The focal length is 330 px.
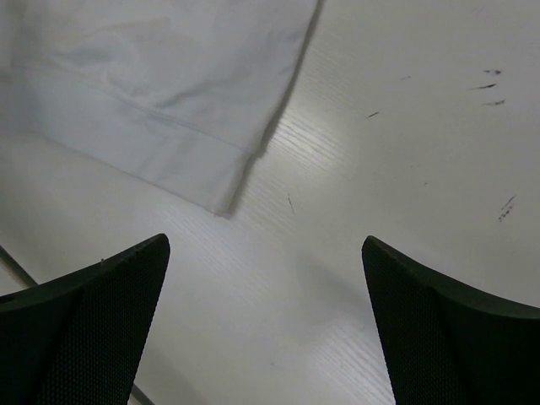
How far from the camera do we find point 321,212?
0.890 feet

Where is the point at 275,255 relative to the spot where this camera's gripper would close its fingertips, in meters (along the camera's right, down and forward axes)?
(0.004, 0.028, 0.134)

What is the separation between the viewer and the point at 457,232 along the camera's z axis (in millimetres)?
242

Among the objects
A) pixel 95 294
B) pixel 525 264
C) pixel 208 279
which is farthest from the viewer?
pixel 208 279

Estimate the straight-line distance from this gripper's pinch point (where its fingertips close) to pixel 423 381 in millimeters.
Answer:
82

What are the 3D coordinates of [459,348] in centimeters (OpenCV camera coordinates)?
(3.9, 3.2, 7.0)

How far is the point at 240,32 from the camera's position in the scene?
290mm

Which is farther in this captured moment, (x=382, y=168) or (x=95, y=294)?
(x=382, y=168)

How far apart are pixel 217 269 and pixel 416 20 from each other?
26.0cm

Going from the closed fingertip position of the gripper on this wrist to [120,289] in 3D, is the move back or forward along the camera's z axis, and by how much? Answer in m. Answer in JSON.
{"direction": "back", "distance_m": 0.045}

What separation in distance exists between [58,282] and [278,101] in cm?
22.6

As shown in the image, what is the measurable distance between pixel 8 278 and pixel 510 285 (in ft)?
1.616

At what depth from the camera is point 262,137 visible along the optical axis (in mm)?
286

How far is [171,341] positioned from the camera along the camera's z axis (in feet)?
1.037

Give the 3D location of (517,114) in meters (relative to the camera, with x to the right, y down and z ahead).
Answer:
(0.168, -0.060, 0.230)

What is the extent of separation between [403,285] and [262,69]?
23.6 cm

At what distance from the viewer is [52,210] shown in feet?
1.182

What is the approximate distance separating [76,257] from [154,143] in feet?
0.510

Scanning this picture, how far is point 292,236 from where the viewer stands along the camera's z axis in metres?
0.279

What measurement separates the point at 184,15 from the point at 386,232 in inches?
10.49

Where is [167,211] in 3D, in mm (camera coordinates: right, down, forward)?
(-105, 11, 315)

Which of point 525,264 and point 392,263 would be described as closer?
point 392,263

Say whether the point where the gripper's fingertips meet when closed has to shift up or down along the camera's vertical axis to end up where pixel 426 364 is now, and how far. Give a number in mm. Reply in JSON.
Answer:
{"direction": "down", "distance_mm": 24}

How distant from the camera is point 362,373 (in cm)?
26.3

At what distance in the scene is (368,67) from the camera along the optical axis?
0.259 meters

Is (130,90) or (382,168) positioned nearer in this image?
(382,168)

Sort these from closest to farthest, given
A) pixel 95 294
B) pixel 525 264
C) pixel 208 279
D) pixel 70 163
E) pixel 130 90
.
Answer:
pixel 95 294 < pixel 525 264 < pixel 208 279 < pixel 130 90 < pixel 70 163
